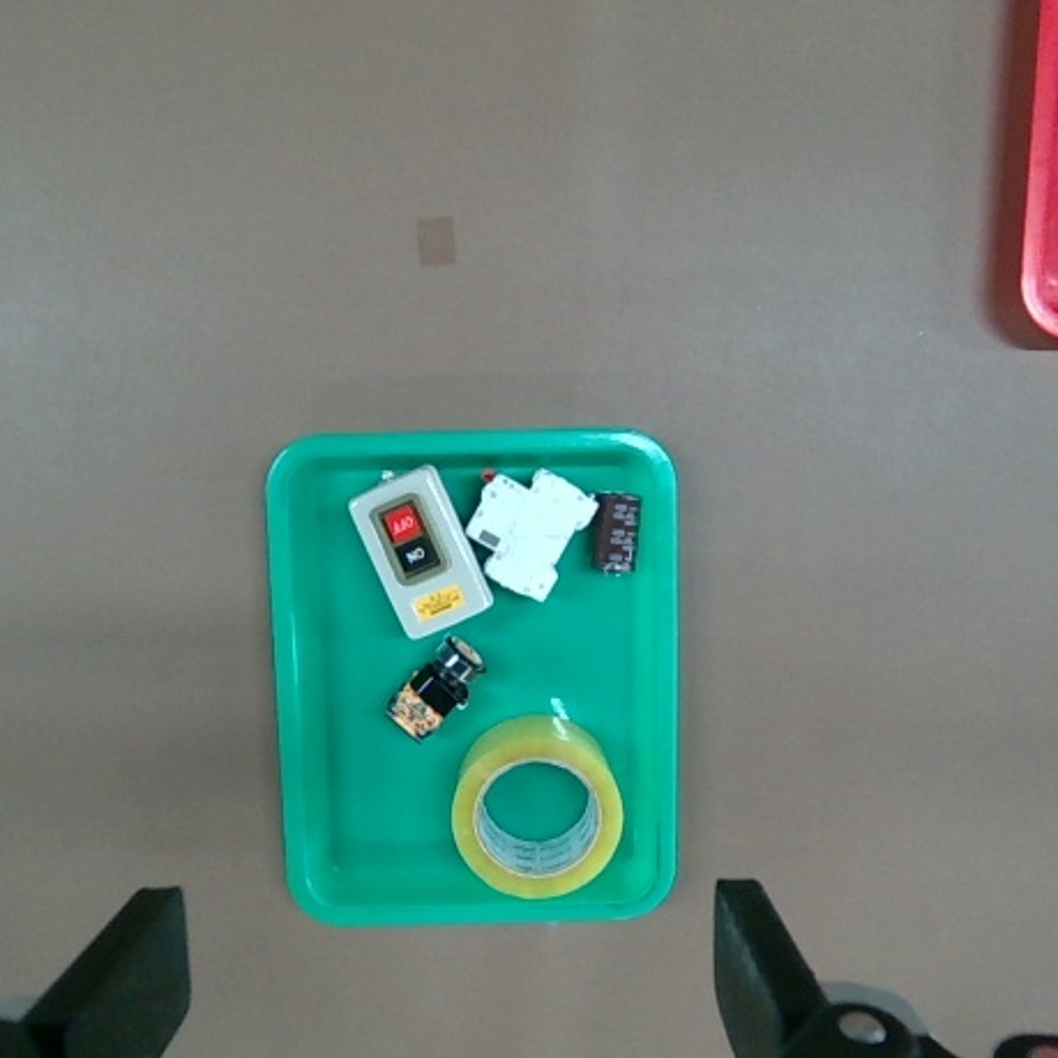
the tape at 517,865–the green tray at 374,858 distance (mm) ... 109
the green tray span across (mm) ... 266
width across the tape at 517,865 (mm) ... 109
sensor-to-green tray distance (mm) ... 634
